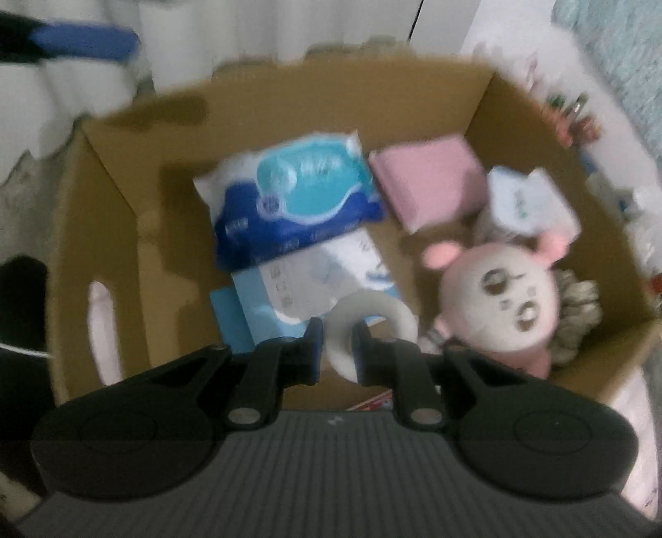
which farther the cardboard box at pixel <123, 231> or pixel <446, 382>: The cardboard box at pixel <123, 231>
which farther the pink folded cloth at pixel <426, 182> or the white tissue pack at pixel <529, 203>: The pink folded cloth
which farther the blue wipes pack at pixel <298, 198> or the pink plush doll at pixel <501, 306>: The blue wipes pack
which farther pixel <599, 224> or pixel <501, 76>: Pixel <501, 76>
